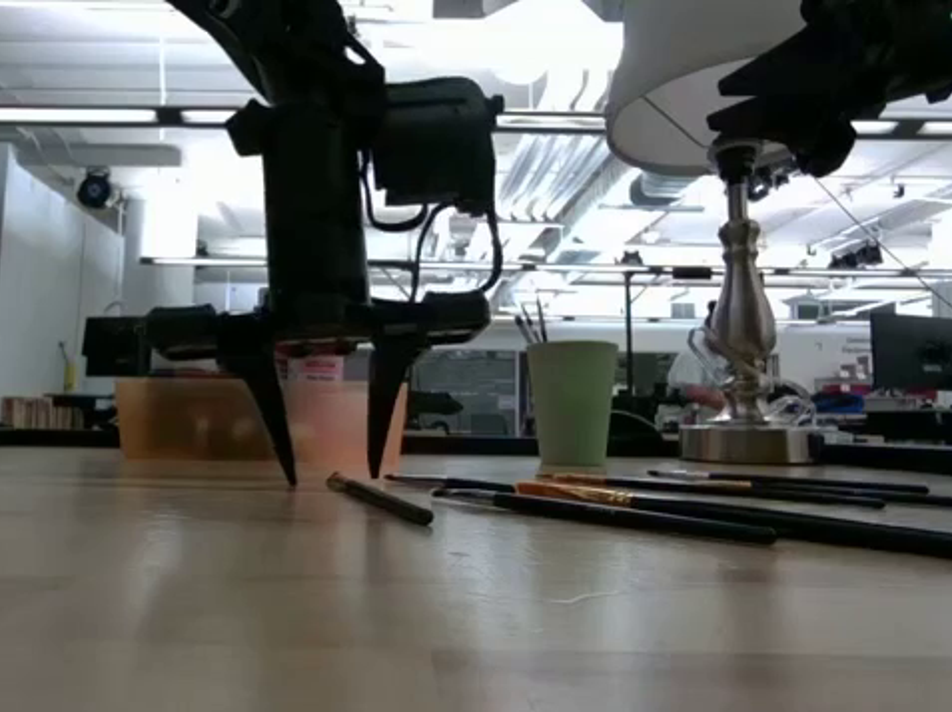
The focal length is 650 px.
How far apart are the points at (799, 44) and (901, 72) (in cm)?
6.2
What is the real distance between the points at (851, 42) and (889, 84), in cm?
5.2
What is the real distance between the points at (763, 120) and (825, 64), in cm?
6.2
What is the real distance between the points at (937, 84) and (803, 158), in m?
0.101
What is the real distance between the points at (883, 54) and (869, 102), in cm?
5.2
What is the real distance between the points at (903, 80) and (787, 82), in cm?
7.2
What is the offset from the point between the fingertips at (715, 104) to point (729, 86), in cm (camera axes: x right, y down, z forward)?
-0.2, -0.4, -2.2
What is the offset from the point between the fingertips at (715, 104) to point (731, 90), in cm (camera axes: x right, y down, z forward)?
-0.1, 0.0, -2.4
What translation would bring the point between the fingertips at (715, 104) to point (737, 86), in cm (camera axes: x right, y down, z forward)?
0.2, -0.2, -2.5
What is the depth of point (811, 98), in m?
0.476
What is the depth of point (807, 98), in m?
0.473
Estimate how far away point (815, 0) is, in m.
0.474
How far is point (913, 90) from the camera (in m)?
0.431
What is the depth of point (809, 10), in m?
0.484
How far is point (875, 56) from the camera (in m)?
0.407
